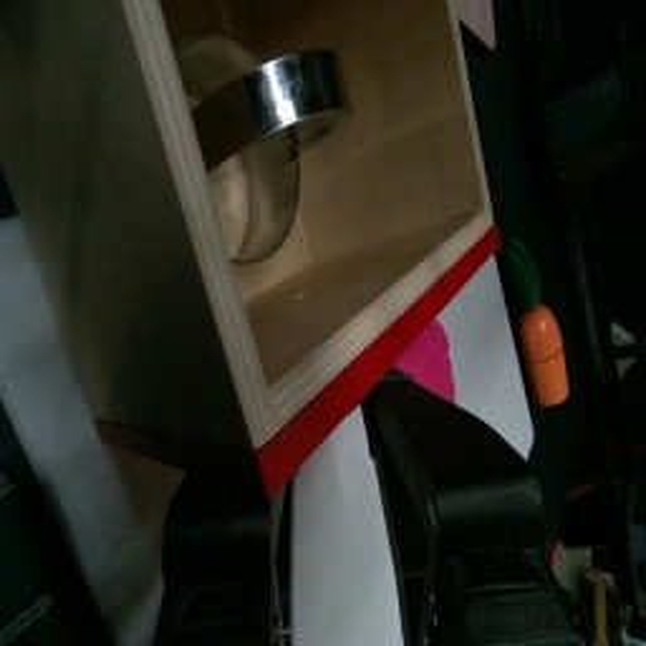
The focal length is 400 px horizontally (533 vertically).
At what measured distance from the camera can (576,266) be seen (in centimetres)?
42.4

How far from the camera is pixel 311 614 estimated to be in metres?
0.14

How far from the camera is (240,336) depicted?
0.06 metres

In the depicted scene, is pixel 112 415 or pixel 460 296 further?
pixel 460 296

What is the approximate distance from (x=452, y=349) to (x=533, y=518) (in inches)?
6.13

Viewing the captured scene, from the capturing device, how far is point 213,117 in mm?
100

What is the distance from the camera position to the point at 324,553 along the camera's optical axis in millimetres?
144

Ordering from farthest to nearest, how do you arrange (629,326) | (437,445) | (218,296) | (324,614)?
(629,326), (324,614), (437,445), (218,296)

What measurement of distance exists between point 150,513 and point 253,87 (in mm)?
88

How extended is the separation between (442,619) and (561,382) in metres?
0.29

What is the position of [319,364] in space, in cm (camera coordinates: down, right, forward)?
(0.5, -0.1, 7.3)

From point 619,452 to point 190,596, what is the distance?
1.842 ft

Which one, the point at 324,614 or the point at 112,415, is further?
the point at 324,614

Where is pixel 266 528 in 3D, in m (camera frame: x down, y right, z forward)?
(0.028, -0.011, 0.074)

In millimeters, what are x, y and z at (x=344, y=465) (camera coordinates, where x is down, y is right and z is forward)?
(40, 7, 155)

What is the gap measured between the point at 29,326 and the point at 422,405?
0.10 meters

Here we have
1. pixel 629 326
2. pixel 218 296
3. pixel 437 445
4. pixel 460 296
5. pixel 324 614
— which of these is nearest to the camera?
pixel 218 296

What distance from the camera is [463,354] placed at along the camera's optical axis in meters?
0.23

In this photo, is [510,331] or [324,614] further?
[510,331]

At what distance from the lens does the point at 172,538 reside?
0.240ft

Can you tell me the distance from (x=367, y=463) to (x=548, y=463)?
0.25 m

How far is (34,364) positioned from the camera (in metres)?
0.09

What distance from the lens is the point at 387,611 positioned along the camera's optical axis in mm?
165
